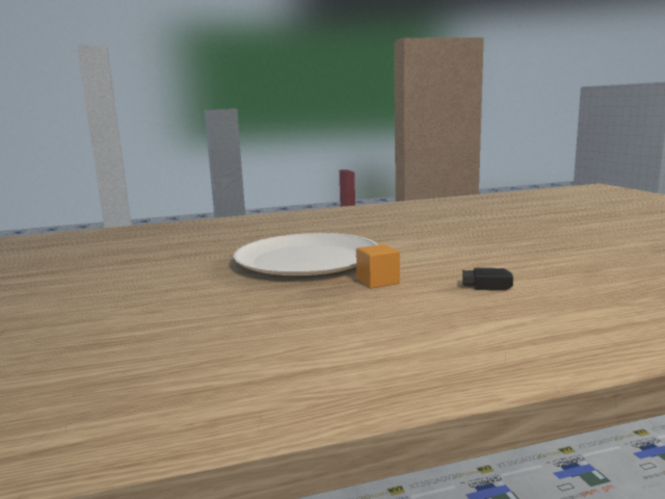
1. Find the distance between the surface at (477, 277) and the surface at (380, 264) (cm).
8 centimetres
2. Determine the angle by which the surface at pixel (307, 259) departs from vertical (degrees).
90 degrees
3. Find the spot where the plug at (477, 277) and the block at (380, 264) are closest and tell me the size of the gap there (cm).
5 centimetres
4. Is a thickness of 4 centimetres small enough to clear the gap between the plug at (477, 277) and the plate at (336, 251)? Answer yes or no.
yes
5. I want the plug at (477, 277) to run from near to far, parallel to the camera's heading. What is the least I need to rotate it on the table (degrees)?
79 degrees
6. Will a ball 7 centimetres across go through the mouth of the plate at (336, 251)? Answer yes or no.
yes
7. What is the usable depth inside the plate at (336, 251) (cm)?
1 centimetre
